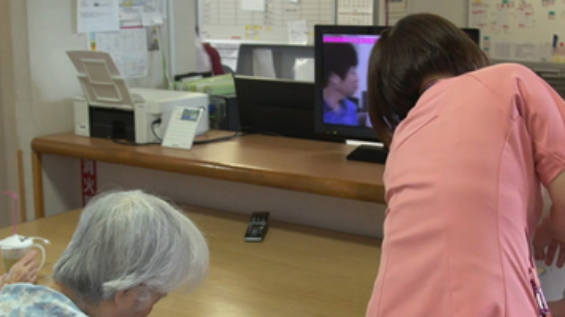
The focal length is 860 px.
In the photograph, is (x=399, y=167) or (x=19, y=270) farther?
(x=19, y=270)

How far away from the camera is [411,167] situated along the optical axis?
1522 mm

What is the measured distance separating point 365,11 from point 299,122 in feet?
4.28

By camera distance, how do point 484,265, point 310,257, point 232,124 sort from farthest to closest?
point 232,124 > point 310,257 > point 484,265

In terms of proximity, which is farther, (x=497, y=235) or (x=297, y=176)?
(x=297, y=176)

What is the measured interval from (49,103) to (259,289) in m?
1.47

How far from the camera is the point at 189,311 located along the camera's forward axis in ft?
6.54

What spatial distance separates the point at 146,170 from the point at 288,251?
0.82 m

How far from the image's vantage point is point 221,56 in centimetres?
481

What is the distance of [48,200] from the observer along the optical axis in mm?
3225

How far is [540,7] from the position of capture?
713 centimetres

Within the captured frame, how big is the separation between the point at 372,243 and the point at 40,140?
1.35 metres

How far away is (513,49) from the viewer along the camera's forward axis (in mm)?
7358

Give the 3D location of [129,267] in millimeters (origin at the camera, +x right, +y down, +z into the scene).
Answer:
(-276, 195, 1538)

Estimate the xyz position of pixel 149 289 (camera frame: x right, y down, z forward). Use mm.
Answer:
(-243, 240, 1566)

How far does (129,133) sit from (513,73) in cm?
184

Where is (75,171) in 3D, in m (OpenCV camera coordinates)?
(-0.79, 0.05, 3.29)

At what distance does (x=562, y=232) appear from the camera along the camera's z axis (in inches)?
63.0

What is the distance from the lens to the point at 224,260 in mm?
2373

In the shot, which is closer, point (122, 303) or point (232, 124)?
point (122, 303)

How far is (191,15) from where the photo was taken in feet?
12.6

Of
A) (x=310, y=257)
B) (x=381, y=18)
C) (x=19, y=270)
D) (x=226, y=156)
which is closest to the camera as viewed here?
(x=19, y=270)

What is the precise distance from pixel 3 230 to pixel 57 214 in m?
0.28
